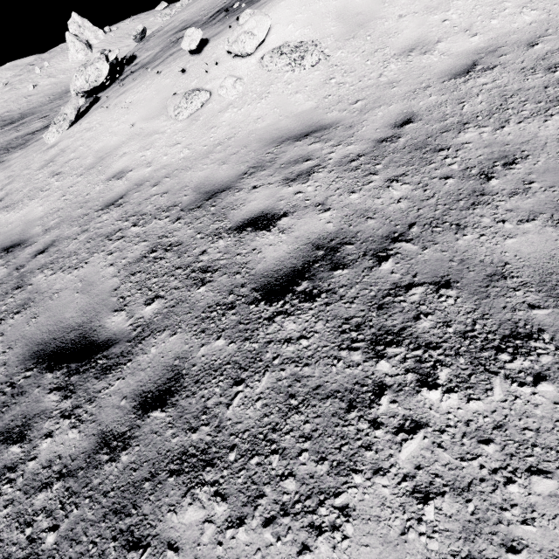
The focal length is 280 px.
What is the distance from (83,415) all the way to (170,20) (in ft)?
49.1

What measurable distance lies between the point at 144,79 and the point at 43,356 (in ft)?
26.5

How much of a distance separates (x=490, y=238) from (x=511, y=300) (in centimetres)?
57

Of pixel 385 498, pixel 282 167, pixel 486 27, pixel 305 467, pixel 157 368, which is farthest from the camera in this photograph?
pixel 486 27

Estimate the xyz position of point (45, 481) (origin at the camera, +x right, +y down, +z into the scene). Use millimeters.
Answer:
(-1672, 1447, 2000)

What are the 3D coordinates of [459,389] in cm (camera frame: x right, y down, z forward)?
(102, 63, 158)

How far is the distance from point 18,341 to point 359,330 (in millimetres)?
3805

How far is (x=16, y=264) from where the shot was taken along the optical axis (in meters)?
4.66

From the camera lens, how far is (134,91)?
7.56m

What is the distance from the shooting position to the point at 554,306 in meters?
1.73

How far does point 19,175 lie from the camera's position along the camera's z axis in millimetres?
7500

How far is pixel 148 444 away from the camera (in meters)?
1.94

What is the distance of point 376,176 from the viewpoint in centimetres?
309

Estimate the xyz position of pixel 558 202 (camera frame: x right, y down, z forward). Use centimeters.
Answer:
(220, -61, 220)

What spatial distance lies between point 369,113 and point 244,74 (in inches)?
123

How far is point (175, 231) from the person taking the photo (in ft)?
12.0

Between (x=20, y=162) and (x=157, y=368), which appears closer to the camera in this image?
(x=157, y=368)

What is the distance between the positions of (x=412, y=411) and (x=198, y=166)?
459 centimetres

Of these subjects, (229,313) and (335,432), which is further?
(229,313)

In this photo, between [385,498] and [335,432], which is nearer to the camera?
[385,498]

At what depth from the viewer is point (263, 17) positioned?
5.40 meters

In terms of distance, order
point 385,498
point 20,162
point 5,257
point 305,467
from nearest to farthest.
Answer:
point 385,498
point 305,467
point 5,257
point 20,162

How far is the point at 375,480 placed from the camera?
1.43 metres
